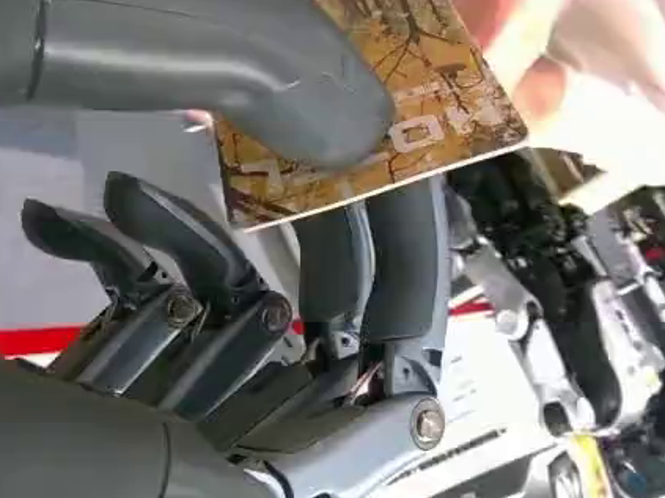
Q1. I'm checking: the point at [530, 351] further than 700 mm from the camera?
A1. Yes

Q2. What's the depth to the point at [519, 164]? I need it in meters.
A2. Roughly 2.087 m

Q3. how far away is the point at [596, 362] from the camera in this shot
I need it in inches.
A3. Roughly 68.2 in

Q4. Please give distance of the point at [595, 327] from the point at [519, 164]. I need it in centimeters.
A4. Roughly 58.1 cm

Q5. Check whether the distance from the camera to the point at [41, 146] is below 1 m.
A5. No

